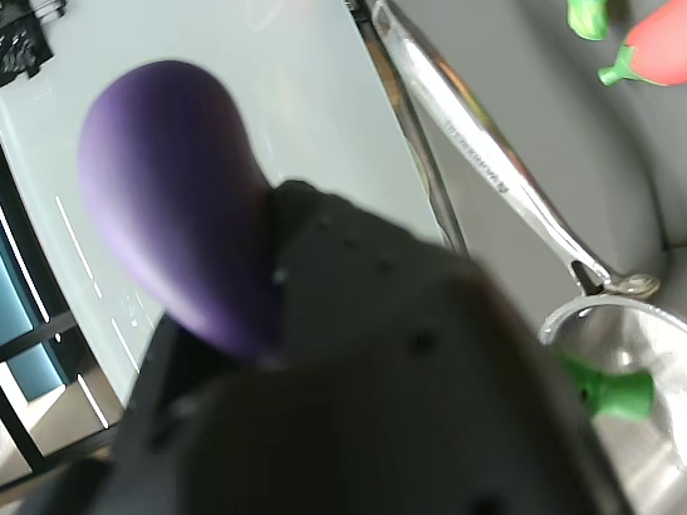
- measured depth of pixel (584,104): 334 mm
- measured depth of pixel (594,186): 365 mm
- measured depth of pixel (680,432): 336 mm
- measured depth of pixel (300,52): 504 mm
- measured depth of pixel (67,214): 447 mm
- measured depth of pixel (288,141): 513 mm
